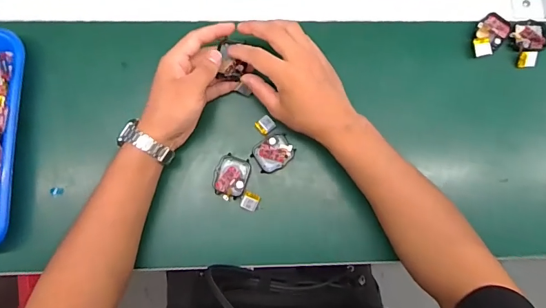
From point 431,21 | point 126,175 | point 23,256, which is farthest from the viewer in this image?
point 431,21

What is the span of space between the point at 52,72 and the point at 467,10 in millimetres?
513

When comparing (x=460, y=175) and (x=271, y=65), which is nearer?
(x=271, y=65)

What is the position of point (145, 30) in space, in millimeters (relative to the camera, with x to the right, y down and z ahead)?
(-156, -150, 481)

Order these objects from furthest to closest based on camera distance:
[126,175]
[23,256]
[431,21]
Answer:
[431,21], [23,256], [126,175]

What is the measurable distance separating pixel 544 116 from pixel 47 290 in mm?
589

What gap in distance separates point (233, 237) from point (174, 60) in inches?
8.15

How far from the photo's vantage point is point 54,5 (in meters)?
0.524

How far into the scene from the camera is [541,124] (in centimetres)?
48.9

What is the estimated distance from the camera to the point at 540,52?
0.489 meters

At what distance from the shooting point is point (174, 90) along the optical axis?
1.322 ft

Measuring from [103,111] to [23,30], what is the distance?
123 mm

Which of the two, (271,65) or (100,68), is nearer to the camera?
(271,65)

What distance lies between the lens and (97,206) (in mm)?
391

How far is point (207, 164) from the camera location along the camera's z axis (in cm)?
46.7

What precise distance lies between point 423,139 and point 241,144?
0.233 metres

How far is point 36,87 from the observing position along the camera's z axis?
457mm

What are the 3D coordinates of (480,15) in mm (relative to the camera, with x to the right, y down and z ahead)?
(259, -173, 494)

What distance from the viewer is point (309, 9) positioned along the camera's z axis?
1.641 feet

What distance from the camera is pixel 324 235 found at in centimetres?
45.4

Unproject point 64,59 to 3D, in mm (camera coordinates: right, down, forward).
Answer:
(-245, -111, 465)

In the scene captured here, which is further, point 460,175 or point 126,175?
point 460,175

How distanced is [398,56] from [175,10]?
0.295 metres
